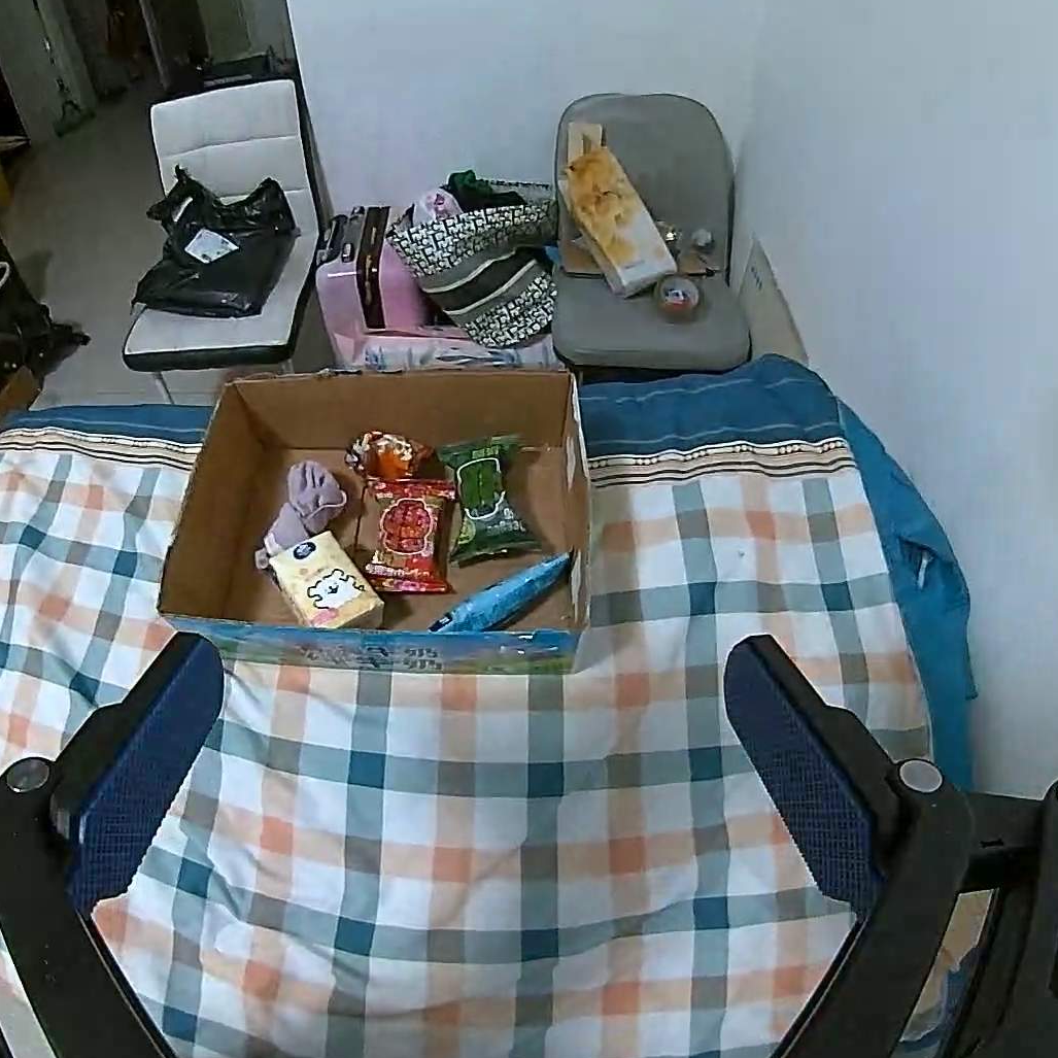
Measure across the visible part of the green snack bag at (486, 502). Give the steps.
Real span ≈ 10.9 cm
Edge pixels: (475, 441), (496, 556)
Span in pixels = sqrt((496 - 475)^2 + (556 - 441)^2) = 117 px
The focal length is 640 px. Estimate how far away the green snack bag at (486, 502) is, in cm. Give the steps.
Distance = focal length * real span / span in pixels = 640 * 10.9 / 117 = 59.6 cm
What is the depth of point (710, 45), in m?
1.021
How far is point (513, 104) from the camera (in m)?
1.201
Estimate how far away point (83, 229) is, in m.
2.513
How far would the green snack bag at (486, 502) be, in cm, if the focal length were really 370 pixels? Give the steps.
Distance = focal length * real span / span in pixels = 370 * 10.9 / 117 = 34.5 cm
